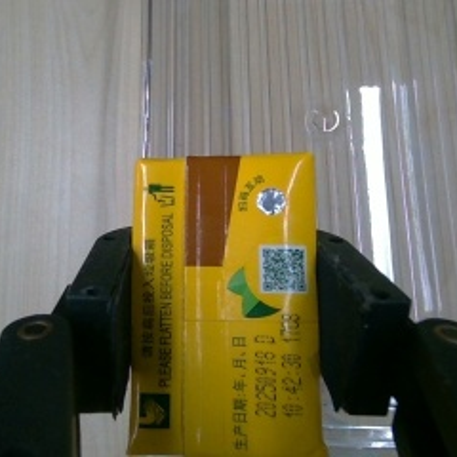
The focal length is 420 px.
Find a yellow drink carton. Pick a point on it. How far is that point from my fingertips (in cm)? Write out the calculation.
Where the fingertips would meet: at (209, 252), depth ≈ 11.2 cm
Yellow drink carton: at (221, 307), depth ≈ 7.2 cm
Ahead = object depth − fingertip depth = 7.2 − 11.2 = -4.0 cm
Right of the fingertips ≈ -0.1 cm
Down from the fingertips ≈ 0.7 cm
Distance = √(ahead² + right² + down²) = √((-4.0)² + (-0.1)² + 0.7²) = 4.1 cm
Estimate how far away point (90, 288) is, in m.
0.066
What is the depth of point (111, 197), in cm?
21.1
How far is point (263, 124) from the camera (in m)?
0.212
